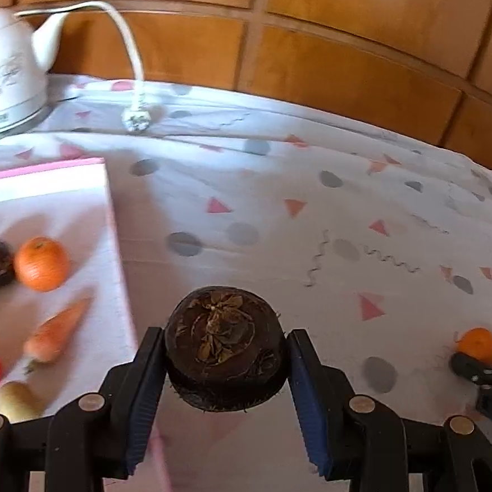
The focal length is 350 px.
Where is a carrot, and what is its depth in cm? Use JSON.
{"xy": [59, 329], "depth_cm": 19.2}
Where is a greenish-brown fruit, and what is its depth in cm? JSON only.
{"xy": [17, 401], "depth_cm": 14.7}
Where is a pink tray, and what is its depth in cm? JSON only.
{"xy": [92, 232], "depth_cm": 27.3}
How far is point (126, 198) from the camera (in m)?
0.313
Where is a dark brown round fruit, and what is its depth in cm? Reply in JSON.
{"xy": [222, 360], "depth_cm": 9.8}
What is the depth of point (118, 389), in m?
0.080
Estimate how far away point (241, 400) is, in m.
0.099
